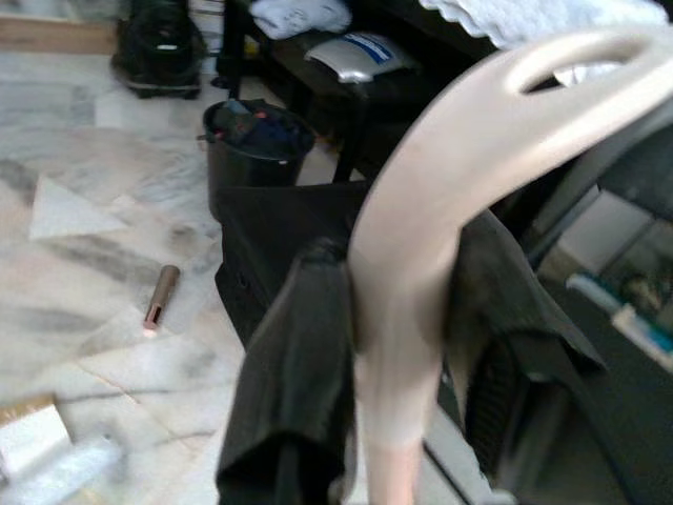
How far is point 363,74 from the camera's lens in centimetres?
96.5

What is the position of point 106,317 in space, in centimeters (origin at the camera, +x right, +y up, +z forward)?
(-50.1, -15.0, 92.9)

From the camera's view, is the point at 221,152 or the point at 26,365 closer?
the point at 26,365

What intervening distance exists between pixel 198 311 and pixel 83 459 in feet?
1.178

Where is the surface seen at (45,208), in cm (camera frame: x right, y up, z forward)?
(-75.4, 10.3, 110.5)

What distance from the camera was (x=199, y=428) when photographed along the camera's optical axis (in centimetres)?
81.3

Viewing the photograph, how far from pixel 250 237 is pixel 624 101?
0.807 m

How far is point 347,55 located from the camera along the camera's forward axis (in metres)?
1.000

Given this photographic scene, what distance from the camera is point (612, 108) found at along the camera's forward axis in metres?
0.076

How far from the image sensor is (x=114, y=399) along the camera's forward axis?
2.670ft

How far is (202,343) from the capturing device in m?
0.941

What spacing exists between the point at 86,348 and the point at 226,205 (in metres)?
0.405

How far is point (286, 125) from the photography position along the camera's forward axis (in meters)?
1.147

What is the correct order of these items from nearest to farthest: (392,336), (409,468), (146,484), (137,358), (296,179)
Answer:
1. (392,336)
2. (409,468)
3. (146,484)
4. (137,358)
5. (296,179)

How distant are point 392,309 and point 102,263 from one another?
43.65 inches

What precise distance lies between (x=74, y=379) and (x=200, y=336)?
0.247 metres

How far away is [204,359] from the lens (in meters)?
0.916

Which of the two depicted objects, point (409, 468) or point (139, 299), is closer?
point (409, 468)

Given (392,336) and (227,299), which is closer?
(392,336)

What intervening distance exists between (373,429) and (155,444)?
2.658 ft

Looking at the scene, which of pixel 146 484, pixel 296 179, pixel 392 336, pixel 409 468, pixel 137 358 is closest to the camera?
pixel 392 336

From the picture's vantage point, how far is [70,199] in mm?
1153

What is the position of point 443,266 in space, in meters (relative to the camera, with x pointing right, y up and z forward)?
(0.018, -0.003, 0.073)
